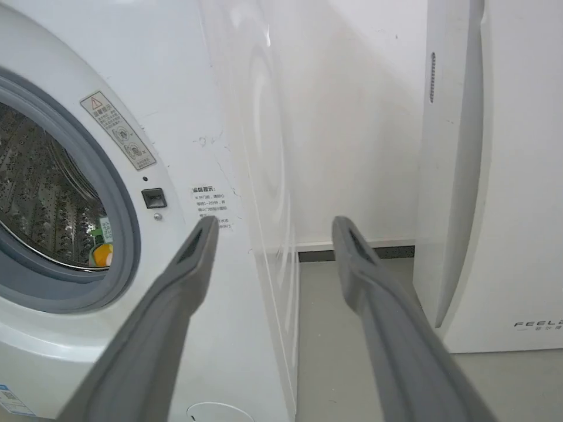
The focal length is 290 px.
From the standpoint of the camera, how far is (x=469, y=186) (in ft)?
1.477

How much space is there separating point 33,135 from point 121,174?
54.3cm

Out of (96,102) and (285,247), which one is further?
(285,247)

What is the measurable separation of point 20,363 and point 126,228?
1.239 feet

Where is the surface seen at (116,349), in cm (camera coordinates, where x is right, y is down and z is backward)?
(-3.7, 3.1, -6.2)

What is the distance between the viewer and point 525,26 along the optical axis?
0.322 metres

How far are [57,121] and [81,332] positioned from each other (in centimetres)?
32.8

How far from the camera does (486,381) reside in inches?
21.48

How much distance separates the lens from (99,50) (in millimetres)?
220

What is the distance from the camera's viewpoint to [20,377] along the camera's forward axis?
1.555 feet

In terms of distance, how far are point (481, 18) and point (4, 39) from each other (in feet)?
1.665

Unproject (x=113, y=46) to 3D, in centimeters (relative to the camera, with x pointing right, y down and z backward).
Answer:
(-13.2, -13.1, -21.8)

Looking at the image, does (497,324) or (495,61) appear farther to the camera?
(497,324)

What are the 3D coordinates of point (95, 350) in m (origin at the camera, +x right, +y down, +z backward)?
(-0.287, 0.216, -0.427)

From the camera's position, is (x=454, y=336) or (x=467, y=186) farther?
(x=454, y=336)

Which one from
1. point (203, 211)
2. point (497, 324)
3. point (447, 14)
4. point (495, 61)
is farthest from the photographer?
point (497, 324)

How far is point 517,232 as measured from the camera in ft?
1.410

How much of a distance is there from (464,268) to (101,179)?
0.550 m

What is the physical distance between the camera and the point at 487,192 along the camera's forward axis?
407mm

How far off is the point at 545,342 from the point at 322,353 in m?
0.430

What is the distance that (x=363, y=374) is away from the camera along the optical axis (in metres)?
0.594

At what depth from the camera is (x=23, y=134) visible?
603 millimetres

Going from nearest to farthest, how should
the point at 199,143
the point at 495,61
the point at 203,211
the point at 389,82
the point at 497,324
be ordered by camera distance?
the point at 199,143, the point at 203,211, the point at 495,61, the point at 497,324, the point at 389,82
